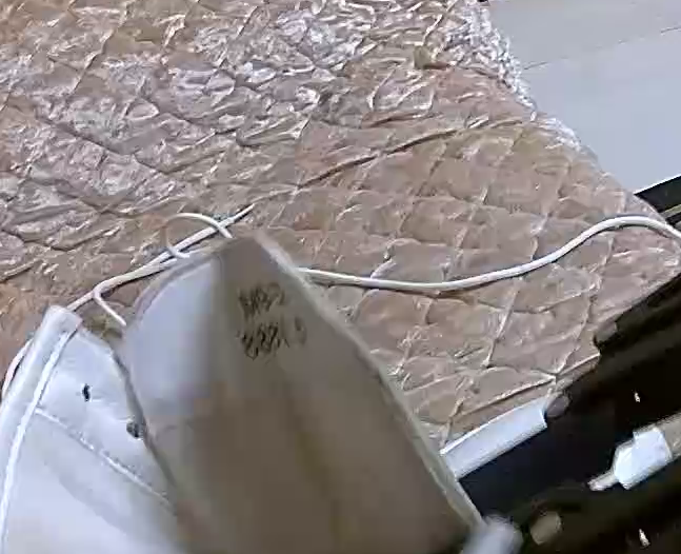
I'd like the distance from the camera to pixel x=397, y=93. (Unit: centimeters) 62.4 cm
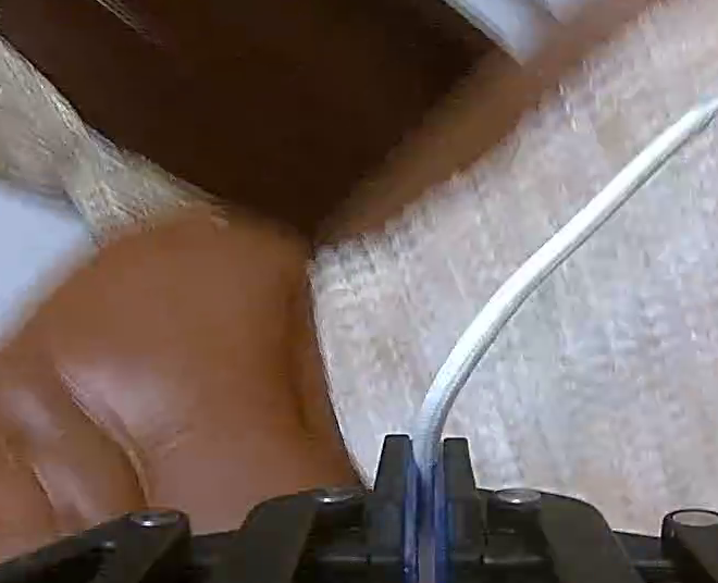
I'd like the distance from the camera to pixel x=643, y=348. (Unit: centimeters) 63.0 cm
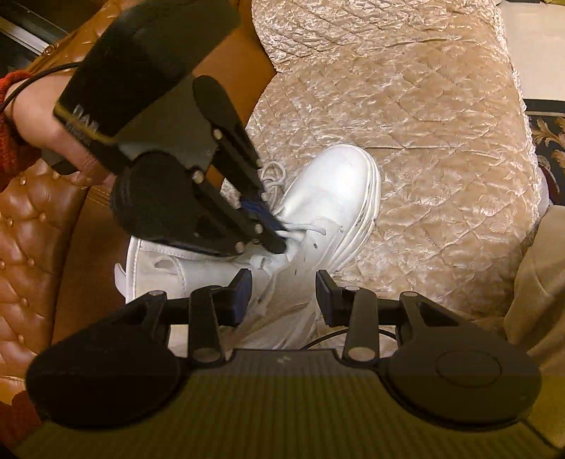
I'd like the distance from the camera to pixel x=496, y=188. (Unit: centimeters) 21.7 cm
